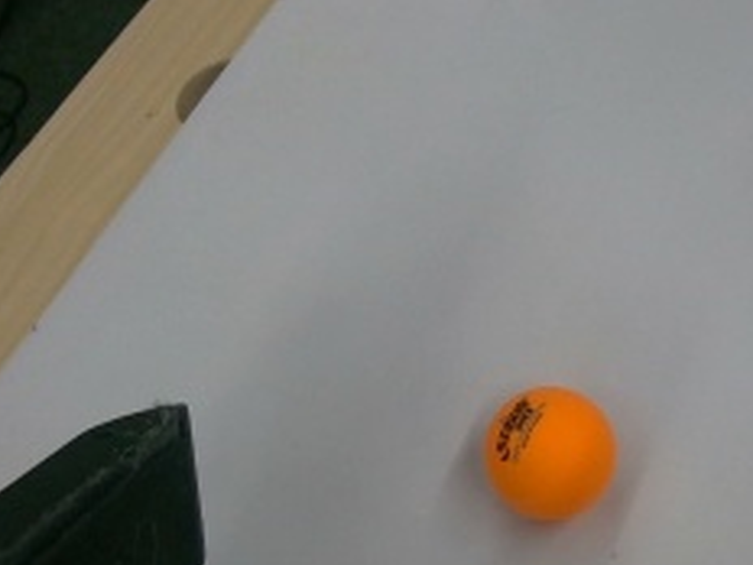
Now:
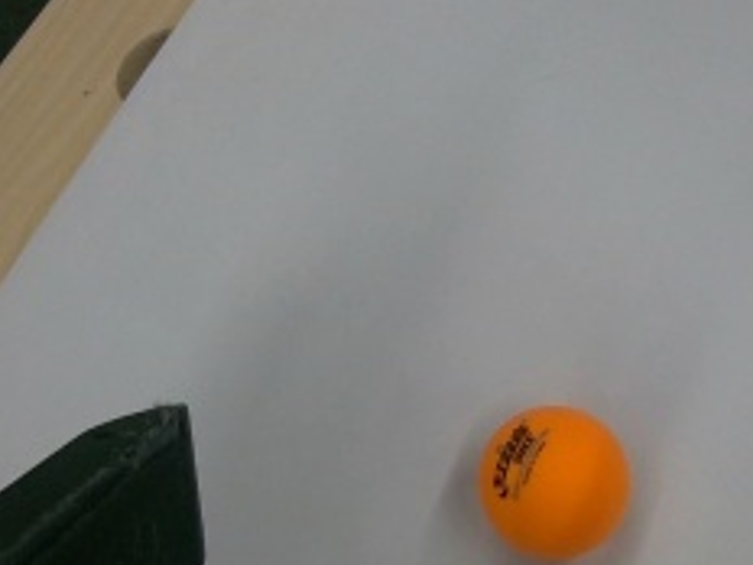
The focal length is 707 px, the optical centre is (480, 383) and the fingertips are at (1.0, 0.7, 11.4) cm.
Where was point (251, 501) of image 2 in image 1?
[275, 474]
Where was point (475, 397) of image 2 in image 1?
[484, 383]
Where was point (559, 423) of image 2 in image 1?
[556, 400]
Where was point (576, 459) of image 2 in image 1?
[569, 431]
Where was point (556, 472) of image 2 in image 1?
[551, 441]
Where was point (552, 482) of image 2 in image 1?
[547, 450]
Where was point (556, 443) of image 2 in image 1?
[552, 415]
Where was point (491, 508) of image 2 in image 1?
[494, 469]
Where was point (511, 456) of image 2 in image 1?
[512, 425]
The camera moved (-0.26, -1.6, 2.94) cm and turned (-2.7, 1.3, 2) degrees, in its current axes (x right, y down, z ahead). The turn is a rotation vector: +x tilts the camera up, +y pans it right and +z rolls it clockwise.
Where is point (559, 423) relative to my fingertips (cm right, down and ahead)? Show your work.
Same point in image 1: (556, 400)
Lens distortion: small
Without the rotation = (556, 400) rotated by (2.7, -1.3, -2) degrees = (540, 364)
Shift in y = 364 - 423 = -59 px
Pixels from centre = 364 - 383 = -19 px
Depth = (focal length * move down - pixels from centre * move ahead) / shift = (707 * (-1.6) - (-19) * 2.94) / (-59) = (-1131.2 - (-55.86)) / (-59) = -1075.34 / (-59) = 18.2 cm
Right of the camera = (x - centre x) * depth / focal length = (559 - 480) * 18.2 / 707 = 2.0 cm
Down from the camera = (y - centre y) * depth / focal length = (423 - 383) * 18.2 / 707 = 1.0 cm
Offset = (right, down, depth) - fingertips = (2.0, 1.0, 18.2) - (1.0, 0.7, 11.4) = (1.0, 0.3, 6.8) cm
Between the fingers? no
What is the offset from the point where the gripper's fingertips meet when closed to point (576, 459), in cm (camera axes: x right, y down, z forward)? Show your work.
Same point in image 1: (569, 431)
Lens distortion: small
Without the rotation = (569, 431) rotated by (2.7, -1.3, -2) degrees = (554, 395)
Shift in y = 395 - 459 = -64 px
Pixels from centre = 395 - 383 = 12 px
Depth = (focal length * move down - pixels from centre * move ahead) / shift = (707 * (-1.6) - 12 * 2.94) / (-64) = (-1131.2 - 35.28) / (-64) = -1166.48 / (-64) = 18.2 cm
Right of the camera = (x - centre x) * depth / focal length = (576 - 480) * 18.2 / 707 = 2.5 cm
Down from the camera = (y - centre y) * depth / focal length = (459 - 383) * 18.2 / 707 = 2.0 cm
Offset = (right, down, depth) - fingertips = (2.5, 2.0, 18.2) - (1.0, 0.7, 11.4) = (1.5, 1.3, 6.8) cm
Between the fingers? no
